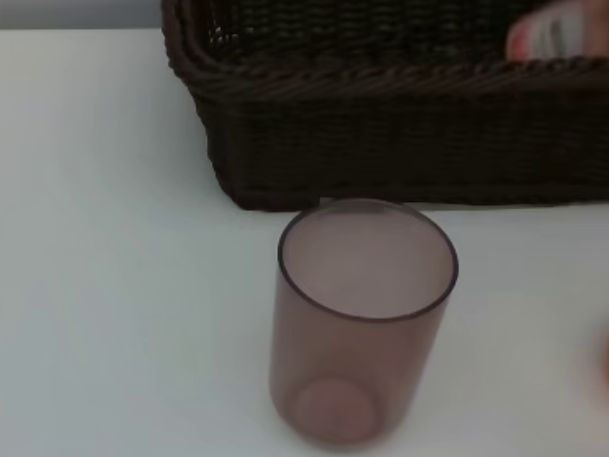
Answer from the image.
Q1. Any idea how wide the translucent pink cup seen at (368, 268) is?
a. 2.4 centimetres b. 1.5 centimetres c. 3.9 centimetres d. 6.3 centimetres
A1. d

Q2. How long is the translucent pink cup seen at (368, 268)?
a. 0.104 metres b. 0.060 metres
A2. a

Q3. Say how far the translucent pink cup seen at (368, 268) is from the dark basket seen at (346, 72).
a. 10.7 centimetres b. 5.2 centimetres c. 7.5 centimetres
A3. a

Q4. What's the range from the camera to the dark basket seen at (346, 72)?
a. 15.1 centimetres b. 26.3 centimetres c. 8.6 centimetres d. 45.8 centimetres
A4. d

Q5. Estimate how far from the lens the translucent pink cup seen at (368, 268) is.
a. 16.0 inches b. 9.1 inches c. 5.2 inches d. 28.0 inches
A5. a

